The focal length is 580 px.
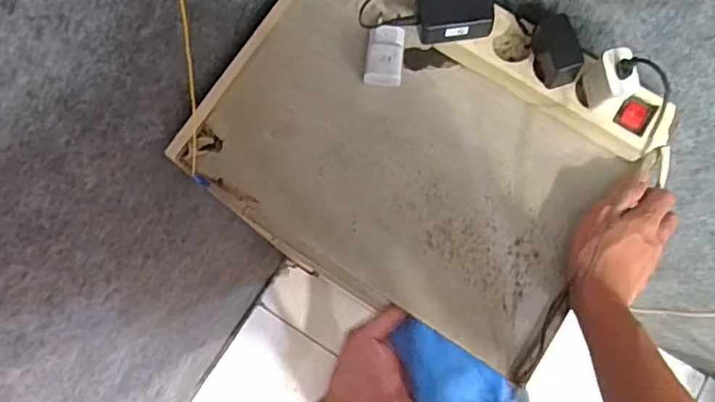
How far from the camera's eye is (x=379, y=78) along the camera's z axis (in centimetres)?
56.5

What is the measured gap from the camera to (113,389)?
0.852m

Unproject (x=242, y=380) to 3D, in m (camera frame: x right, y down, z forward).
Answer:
(-0.273, 0.426, 1.380)

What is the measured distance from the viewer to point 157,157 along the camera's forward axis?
58.7 centimetres

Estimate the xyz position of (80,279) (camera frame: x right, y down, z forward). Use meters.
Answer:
(-0.276, 0.078, 0.579)

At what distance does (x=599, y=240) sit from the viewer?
503 mm

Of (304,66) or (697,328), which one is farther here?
(697,328)

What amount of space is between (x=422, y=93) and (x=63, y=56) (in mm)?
318

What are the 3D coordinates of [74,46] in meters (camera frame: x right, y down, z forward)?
(-0.193, -0.105, 0.396)

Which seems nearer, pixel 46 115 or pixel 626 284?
pixel 46 115

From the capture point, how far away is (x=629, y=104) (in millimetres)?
530

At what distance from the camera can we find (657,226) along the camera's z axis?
522 mm

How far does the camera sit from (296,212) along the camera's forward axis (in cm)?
55.8

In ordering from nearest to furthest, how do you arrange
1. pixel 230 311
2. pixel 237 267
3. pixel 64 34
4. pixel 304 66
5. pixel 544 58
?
pixel 64 34 → pixel 544 58 → pixel 304 66 → pixel 237 267 → pixel 230 311

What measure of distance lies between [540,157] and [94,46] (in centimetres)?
39.3

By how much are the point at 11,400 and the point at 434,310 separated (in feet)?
1.454

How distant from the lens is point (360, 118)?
0.570 meters

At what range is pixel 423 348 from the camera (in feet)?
1.772

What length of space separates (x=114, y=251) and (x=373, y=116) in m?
0.306

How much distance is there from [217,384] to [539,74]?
3.674 ft

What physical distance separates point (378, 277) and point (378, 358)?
7.5cm

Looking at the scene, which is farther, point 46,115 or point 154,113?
point 154,113

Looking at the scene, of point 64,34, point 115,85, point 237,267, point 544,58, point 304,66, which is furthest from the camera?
point 237,267
